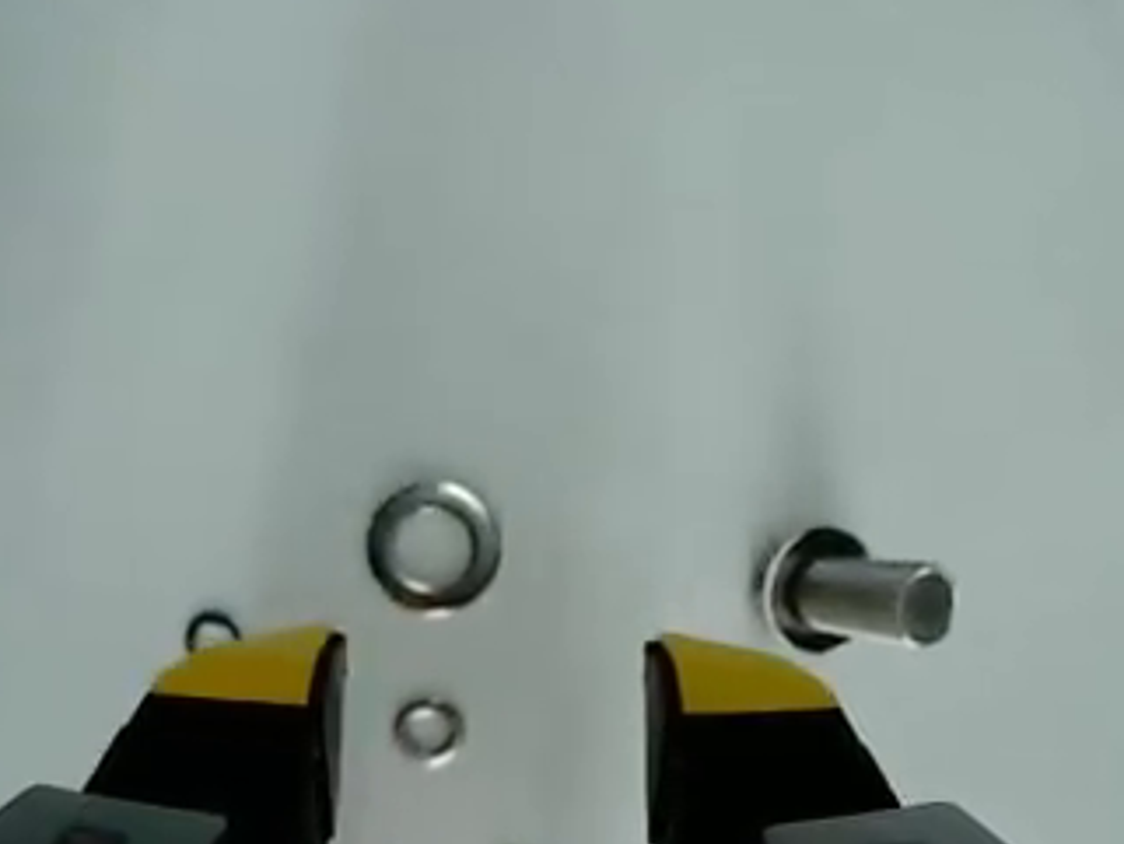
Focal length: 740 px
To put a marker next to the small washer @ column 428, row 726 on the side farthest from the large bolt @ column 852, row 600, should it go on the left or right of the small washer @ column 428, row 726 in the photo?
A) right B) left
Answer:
B) left
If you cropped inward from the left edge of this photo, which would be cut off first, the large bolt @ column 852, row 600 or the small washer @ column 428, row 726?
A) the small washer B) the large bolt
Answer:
A) the small washer
